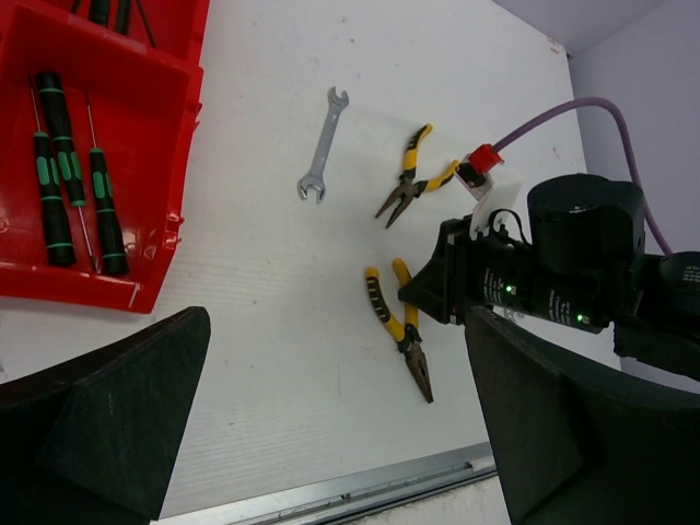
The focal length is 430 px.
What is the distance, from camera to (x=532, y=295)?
0.340m

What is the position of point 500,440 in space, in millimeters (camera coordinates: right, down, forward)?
(40, 47, 116)

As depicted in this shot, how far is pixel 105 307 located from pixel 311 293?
180 mm

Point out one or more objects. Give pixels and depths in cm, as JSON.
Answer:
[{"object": "metal rail", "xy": [362, 487], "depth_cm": 41.0}]

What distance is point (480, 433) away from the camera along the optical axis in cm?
51.0

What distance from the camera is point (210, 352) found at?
0.353 m

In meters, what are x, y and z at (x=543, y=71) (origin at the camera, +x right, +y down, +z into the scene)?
(0.345, -0.357, 0.768)

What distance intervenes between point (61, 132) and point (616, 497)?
14.60 inches

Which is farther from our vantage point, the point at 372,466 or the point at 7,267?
the point at 372,466

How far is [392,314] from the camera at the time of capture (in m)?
0.455

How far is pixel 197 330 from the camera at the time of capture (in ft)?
0.457

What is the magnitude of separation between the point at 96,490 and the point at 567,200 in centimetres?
29.2

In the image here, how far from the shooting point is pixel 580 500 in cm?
7.6

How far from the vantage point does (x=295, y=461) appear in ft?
1.236

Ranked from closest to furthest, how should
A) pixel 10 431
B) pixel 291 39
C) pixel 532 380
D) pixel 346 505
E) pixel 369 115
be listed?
pixel 10 431 → pixel 532 380 → pixel 346 505 → pixel 291 39 → pixel 369 115

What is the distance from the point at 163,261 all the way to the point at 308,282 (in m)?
0.160

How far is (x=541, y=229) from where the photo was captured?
0.970 ft

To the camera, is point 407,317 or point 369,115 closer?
point 407,317
